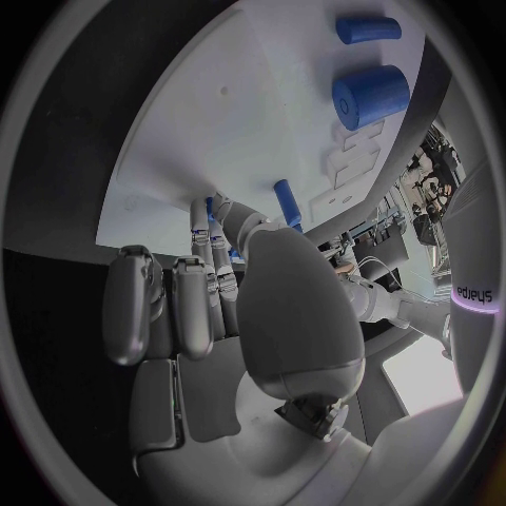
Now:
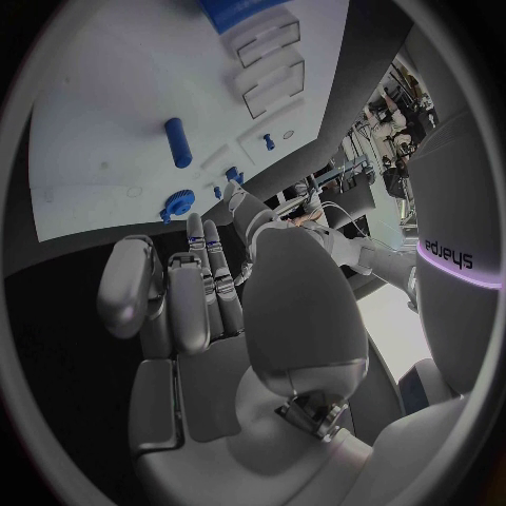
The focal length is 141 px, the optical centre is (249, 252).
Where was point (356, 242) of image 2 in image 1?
[396, 296]
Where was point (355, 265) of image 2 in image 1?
[394, 318]
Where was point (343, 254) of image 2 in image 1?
[383, 307]
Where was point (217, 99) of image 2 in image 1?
[312, 169]
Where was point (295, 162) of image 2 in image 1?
[342, 220]
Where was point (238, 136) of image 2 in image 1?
[311, 199]
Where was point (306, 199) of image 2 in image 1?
[339, 252]
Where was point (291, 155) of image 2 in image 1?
[341, 214]
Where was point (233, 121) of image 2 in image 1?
[314, 187]
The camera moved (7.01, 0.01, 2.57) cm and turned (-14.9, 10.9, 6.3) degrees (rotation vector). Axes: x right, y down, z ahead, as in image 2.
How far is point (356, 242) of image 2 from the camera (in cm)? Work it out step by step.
Same point in image 1: (396, 296)
Lens distortion: too large to triangulate
Depth ≈ 41.0 cm
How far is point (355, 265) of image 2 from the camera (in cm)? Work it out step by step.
Same point in image 1: (394, 318)
Lens distortion: too large to triangulate
Depth ≈ 41.3 cm
